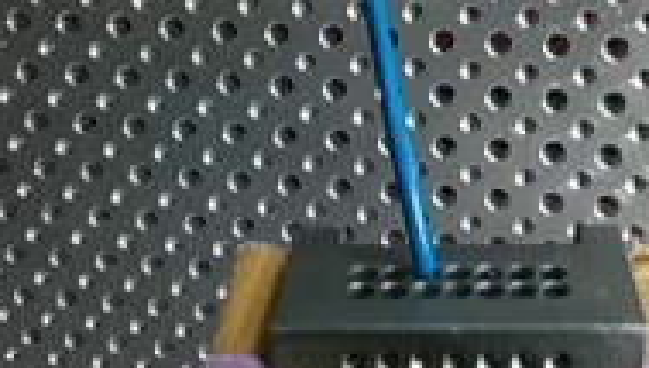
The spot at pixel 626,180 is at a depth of 359 mm.
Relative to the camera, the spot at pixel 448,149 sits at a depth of 379 mm.
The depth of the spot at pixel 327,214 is 399 mm.
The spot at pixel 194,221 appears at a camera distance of 420 mm.
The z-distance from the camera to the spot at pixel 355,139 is 382 mm.
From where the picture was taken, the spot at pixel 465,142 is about 370 mm away.
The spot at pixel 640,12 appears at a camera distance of 332 mm.
